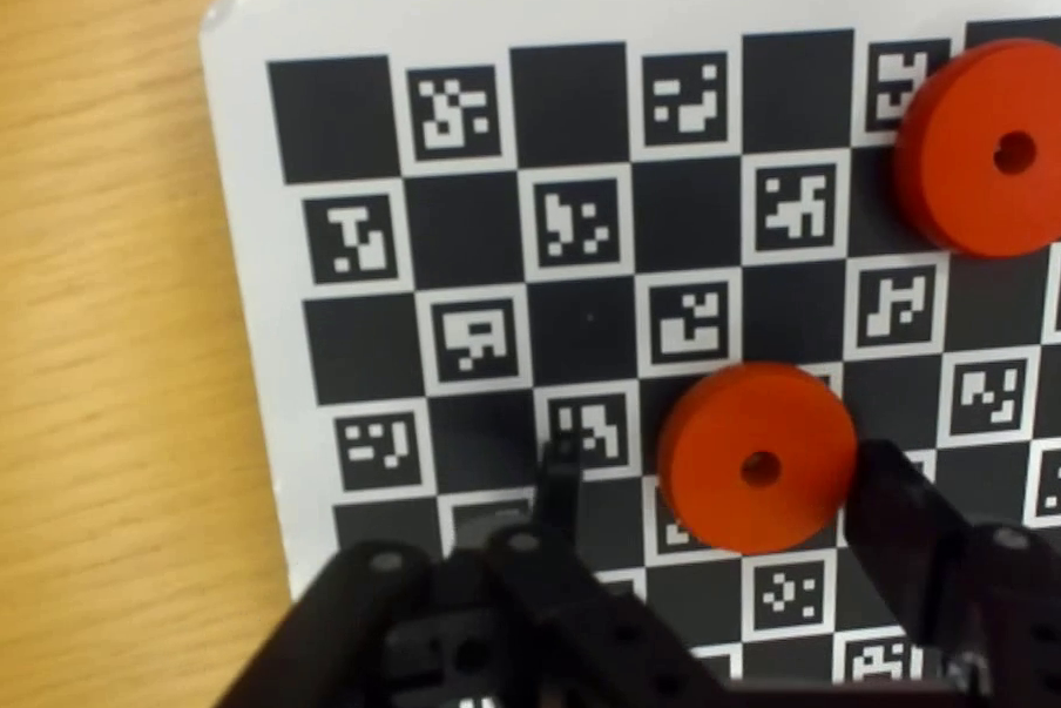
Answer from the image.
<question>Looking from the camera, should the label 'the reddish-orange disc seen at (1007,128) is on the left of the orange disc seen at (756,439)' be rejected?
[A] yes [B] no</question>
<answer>A</answer>
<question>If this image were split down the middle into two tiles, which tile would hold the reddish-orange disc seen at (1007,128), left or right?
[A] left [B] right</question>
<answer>B</answer>
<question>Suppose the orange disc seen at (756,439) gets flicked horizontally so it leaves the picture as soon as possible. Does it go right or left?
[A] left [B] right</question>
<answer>B</answer>
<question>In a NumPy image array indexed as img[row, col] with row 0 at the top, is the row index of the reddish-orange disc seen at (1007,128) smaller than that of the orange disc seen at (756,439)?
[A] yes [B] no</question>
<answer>A</answer>
